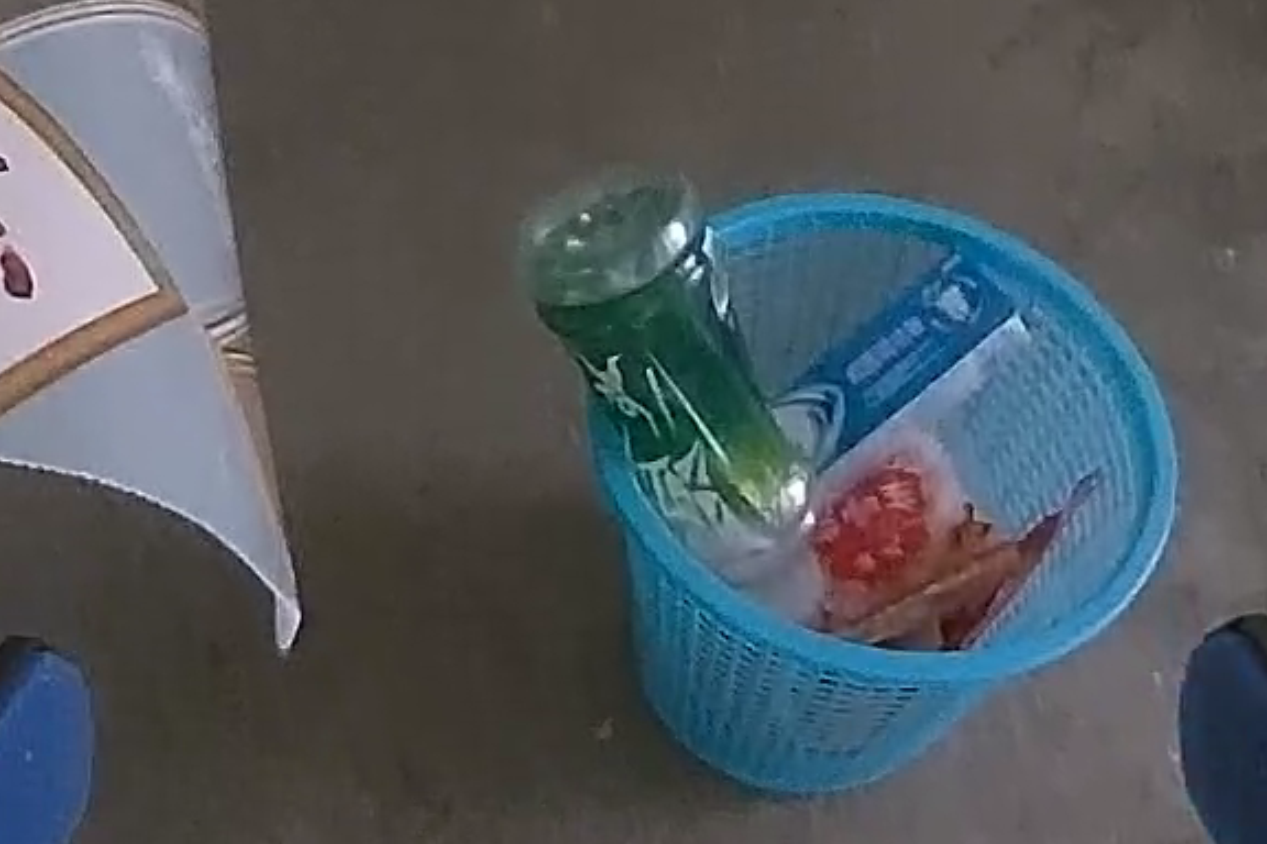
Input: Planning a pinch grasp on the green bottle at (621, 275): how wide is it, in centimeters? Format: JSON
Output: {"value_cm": 5.7}
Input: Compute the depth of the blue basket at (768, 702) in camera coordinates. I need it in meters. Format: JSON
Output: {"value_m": 0.543}
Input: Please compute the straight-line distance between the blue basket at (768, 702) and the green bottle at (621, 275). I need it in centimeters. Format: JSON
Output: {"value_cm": 20.2}
